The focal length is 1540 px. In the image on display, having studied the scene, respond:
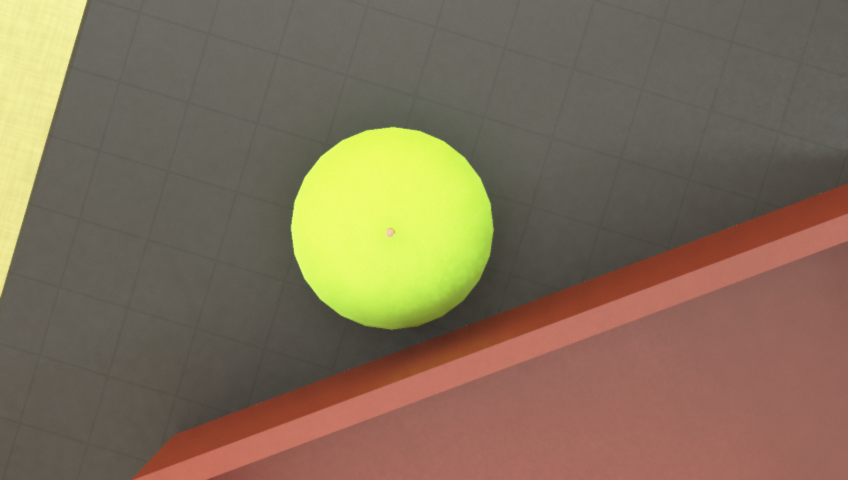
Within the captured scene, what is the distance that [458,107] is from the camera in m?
0.495

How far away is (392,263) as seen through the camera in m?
0.442

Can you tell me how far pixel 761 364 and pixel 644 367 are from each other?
0.124 feet

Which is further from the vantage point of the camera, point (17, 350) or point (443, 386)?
point (17, 350)

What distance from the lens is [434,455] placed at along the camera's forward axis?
1.632 ft

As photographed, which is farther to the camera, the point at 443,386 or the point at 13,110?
the point at 13,110

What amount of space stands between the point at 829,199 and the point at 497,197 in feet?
0.341

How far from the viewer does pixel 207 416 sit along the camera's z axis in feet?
1.640

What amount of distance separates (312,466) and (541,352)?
10.9 centimetres

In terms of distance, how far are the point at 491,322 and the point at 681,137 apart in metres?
0.087

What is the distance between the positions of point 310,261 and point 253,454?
2.42 inches

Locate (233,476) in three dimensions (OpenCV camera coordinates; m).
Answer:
(-0.062, 0.077, 0.498)

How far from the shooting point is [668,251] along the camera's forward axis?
1.623ft

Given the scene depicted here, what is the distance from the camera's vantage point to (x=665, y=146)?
496 millimetres

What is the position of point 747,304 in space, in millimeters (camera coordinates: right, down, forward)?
(104, 21, 495)

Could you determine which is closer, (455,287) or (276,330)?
(455,287)

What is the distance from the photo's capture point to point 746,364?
49.6 centimetres

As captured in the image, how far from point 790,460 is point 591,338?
0.076 m

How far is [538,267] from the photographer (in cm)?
49.8

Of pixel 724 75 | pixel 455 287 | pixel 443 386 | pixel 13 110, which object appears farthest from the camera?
pixel 13 110

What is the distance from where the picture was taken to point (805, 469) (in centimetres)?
49.7

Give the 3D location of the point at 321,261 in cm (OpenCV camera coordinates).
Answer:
(-3.0, 0.6, 44.9)

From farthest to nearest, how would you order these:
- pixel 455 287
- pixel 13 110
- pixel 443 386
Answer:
1. pixel 13 110
2. pixel 455 287
3. pixel 443 386
